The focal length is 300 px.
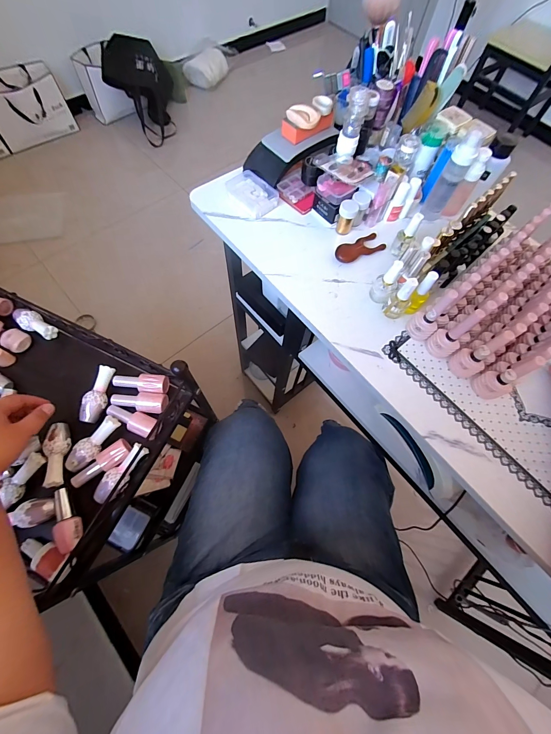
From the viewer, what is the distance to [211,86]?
6.178ft

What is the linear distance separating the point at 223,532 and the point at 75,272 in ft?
4.450

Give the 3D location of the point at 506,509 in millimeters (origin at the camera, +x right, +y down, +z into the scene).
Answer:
(284, 175, 370)

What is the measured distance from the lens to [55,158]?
66.30 inches

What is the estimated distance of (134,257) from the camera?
1.371m

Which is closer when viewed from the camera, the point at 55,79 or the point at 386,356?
the point at 386,356

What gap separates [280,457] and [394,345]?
33.9cm

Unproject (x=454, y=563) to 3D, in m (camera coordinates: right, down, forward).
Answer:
(0.629, 0.689, 1.059)

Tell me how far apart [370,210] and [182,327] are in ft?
2.965

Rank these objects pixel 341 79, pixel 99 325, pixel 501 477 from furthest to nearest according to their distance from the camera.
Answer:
pixel 99 325
pixel 341 79
pixel 501 477

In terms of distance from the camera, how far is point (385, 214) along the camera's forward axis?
1.758 ft

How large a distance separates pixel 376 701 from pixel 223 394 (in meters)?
1.166

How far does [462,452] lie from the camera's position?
393mm

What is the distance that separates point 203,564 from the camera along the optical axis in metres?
0.469

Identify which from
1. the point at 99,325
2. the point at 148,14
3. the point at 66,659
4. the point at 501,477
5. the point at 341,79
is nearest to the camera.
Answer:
the point at 501,477

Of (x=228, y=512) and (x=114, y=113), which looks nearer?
(x=228, y=512)

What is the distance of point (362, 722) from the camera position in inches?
7.18

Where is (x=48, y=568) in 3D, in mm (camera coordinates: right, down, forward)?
(-301, 267, 400)

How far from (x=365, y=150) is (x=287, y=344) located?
1.286ft

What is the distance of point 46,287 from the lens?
127.2 cm

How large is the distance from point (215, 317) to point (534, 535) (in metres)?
1.157

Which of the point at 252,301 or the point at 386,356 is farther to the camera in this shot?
the point at 252,301

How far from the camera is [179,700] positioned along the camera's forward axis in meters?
0.201
